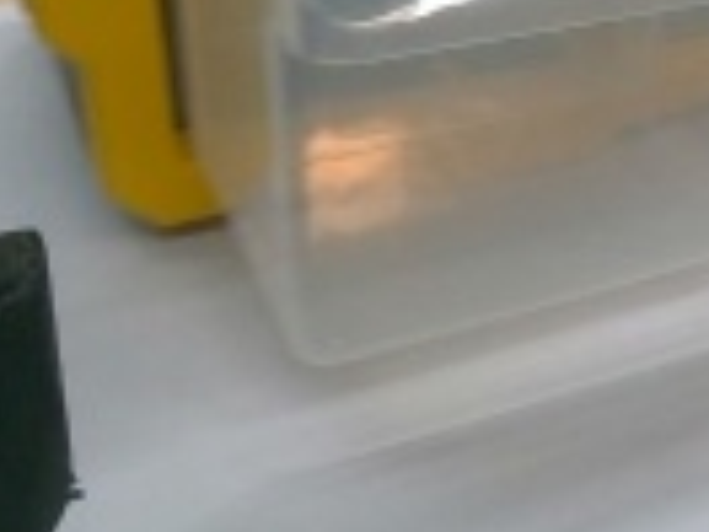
> How far away does the spot at 700,18 sit from the point where this was shot?
197 mm.
> If I'm looking through this camera, how far away is the spot at 260,437?
234 mm.
> Please tell me the depth of the spot at 604,239 as seen from the camera.
223 mm.
> Tell me the distance from the camera to the spot at 469,174.
204 mm.
> Is the camera closer to the spot at 88,120 than to the spot at 700,104?
Nope.
